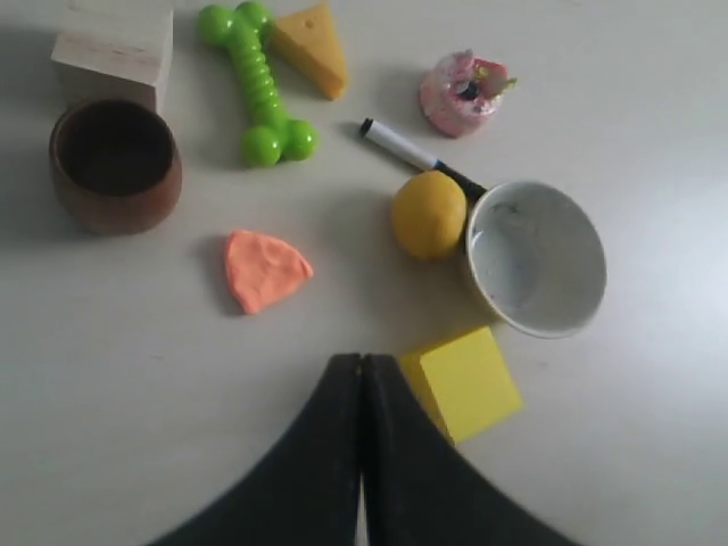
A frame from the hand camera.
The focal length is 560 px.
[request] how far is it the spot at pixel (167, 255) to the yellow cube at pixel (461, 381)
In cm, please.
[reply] Best guess: 21.9 cm.
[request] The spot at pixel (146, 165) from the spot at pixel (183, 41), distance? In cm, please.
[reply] Close to 11.6 cm.
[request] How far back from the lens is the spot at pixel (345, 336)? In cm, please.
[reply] The camera is 42.1 cm from the spot at pixel (345, 336).
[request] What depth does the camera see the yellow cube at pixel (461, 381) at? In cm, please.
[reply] The yellow cube at pixel (461, 381) sits about 37.6 cm away.
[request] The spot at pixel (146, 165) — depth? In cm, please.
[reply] Estimated at 38.7 cm.
